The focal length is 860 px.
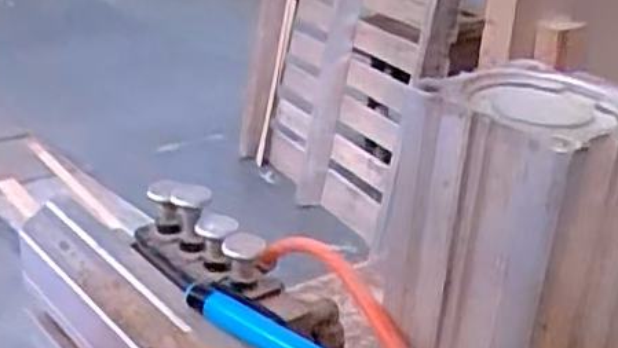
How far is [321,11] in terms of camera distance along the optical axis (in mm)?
2085

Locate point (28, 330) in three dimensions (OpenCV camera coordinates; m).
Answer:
(-0.688, 0.385, 2.108)

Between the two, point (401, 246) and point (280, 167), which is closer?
point (401, 246)

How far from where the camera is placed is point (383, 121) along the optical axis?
2.27 m

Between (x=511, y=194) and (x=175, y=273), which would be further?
(x=175, y=273)

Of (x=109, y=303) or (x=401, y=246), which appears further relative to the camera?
(x=109, y=303)

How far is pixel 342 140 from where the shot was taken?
2398 millimetres

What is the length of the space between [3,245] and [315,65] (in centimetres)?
93.6

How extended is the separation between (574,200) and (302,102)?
6.849ft

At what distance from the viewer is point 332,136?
90.51 inches

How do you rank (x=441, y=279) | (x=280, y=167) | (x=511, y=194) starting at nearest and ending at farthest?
(x=511, y=194)
(x=441, y=279)
(x=280, y=167)

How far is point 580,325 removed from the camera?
29.1cm

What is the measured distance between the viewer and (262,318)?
33.8cm

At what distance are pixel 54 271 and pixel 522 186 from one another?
238 millimetres

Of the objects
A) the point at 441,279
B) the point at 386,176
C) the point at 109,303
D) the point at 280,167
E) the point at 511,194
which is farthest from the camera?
the point at 280,167

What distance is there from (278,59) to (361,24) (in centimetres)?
22.4

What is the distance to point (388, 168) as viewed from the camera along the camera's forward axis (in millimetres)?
2377

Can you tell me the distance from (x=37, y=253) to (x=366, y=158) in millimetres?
1995

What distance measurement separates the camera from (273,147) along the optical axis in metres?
2.65

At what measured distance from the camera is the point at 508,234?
0.877 ft

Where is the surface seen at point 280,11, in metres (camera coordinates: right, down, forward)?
(-0.065, -0.365, 1.945)

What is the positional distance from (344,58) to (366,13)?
0.15 metres

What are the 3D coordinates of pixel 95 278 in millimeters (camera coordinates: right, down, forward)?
(-96, 47, 387)
